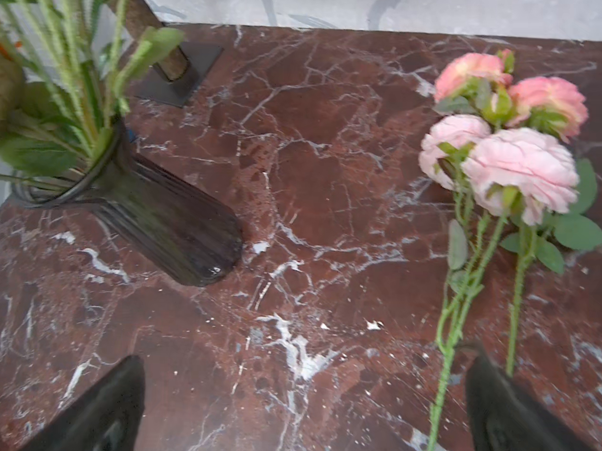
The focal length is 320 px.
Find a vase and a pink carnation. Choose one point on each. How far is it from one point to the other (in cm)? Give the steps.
Vase: pixel (174, 222), depth ≈ 31.2 cm
Pink carnation: pixel (522, 158), depth ≈ 24.2 cm
Offset across the image ≈ 29.3 cm
Depth offset = 31.2 - 24.2 = 7.0 cm
Straight-line distance = sqrt(offset across the image^2 + depth offset^2) = sqrt(29.3^2 + 7.0^2) = 30.1 cm
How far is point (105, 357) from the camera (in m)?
0.395
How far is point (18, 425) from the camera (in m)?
0.388
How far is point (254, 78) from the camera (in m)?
0.558
